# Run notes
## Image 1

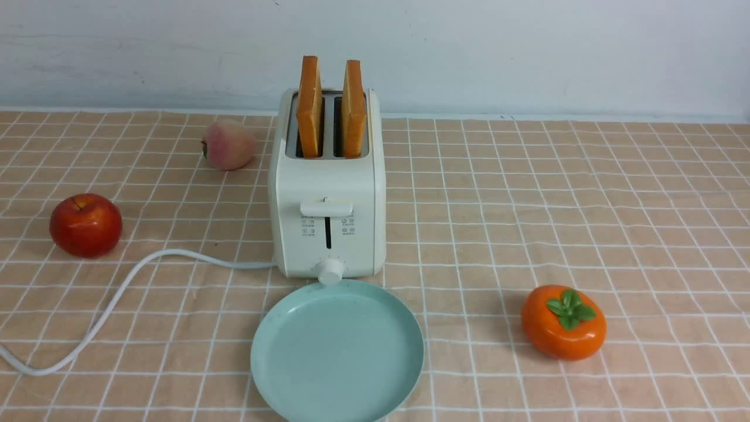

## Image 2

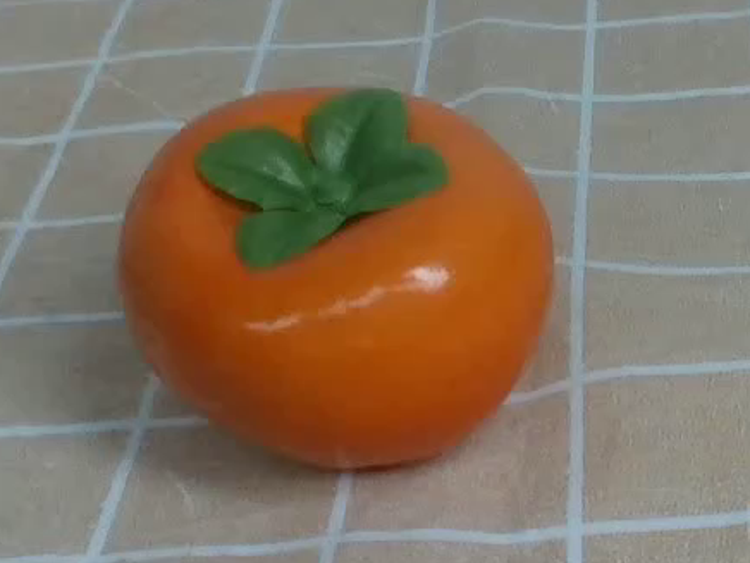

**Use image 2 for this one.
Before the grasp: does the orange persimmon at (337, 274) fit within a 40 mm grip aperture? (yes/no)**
No

